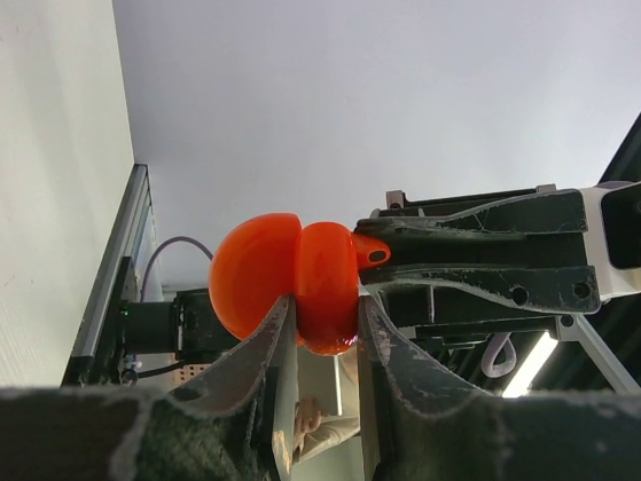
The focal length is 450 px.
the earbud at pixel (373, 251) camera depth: 0.156 meters
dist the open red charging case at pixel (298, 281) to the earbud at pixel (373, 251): 0.034 meters
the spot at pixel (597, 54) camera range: 0.739 meters
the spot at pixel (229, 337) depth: 0.517 meters
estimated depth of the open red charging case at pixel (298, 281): 0.135 meters
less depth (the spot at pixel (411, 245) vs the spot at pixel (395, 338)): the spot at pixel (395, 338)
